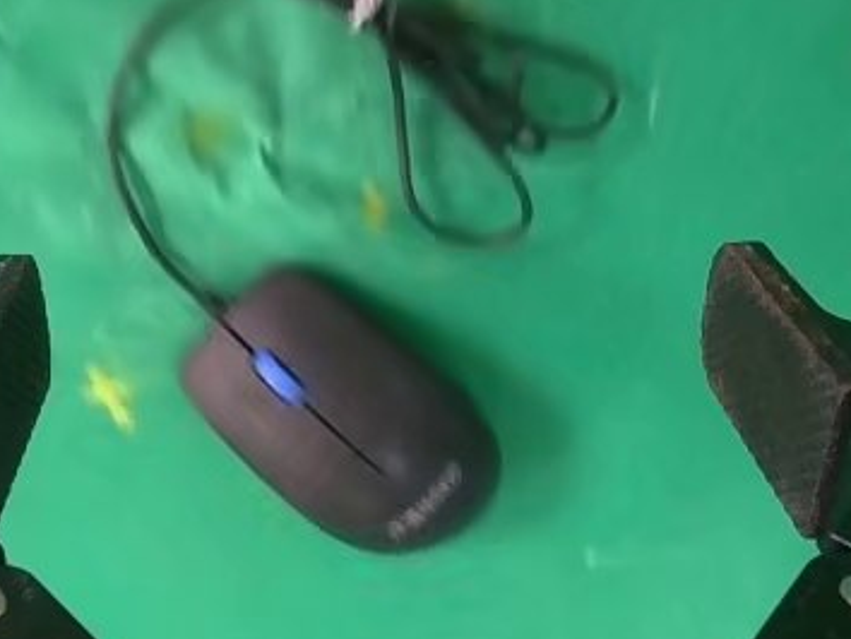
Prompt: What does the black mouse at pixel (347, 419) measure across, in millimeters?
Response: That'd be about 61 millimeters.

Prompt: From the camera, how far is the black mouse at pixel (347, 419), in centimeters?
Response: Close to 33 centimeters.

